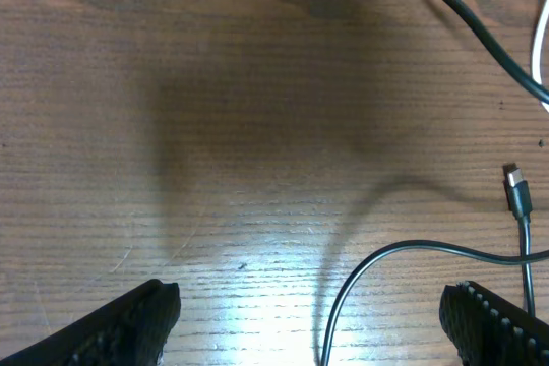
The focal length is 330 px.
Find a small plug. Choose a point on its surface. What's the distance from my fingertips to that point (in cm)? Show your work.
Where the fingertips would meet: at (309, 300), depth ≈ 9.5 cm
Small plug: at (516, 187), depth ≈ 15.9 cm
Ahead = object depth − fingertip depth = 15.9 − 9.5 = 6.4 cm
Right of the fingertips ≈ 10.0 cm
Down from the fingertips ≈ -3.2 cm
Distance = √(ahead² + right² + down²) = √(6.4² + 10.0² + (-3.2)²) = 12.3 cm
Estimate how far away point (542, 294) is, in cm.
17.4
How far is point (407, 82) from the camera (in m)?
0.15
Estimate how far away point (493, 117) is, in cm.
15.7
